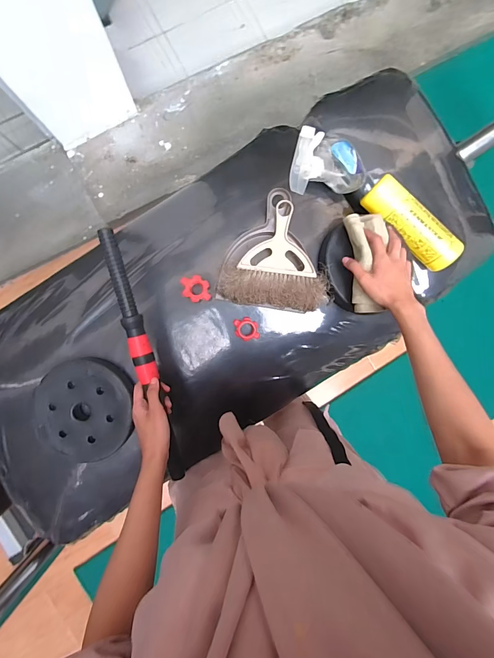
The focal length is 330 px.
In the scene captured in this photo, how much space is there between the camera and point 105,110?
1088 millimetres

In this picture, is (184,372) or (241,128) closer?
(184,372)

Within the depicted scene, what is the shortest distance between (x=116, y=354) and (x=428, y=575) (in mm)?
541

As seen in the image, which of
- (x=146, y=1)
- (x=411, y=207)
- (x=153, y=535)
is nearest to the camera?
(x=153, y=535)

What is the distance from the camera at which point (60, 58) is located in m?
0.86

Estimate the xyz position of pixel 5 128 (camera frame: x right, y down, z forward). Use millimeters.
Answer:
(-957, -796, 1321)

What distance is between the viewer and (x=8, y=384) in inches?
23.72

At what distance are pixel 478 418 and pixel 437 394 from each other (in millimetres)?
49

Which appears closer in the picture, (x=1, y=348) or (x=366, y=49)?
(x=1, y=348)

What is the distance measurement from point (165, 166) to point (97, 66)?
31.3cm

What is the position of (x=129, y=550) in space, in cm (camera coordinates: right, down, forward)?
(-14.0, 26.5, 39.9)

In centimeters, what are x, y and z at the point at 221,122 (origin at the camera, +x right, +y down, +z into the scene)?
(-8.8, -71.8, 115.8)

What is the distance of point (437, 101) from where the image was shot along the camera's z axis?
1.52 meters

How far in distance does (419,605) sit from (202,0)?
6.754 ft

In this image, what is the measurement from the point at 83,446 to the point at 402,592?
53.6 centimetres

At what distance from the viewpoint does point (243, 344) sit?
593 mm

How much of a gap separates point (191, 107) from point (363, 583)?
1.36 metres

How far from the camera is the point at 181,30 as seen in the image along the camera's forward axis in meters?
1.44

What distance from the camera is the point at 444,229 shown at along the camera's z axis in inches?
23.05

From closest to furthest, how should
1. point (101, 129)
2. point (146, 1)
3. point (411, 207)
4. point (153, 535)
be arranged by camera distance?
1. point (153, 535)
2. point (411, 207)
3. point (101, 129)
4. point (146, 1)

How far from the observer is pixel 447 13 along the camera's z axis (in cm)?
126.7

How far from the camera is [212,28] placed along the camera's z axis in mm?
1462

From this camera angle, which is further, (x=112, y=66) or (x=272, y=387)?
(x=112, y=66)
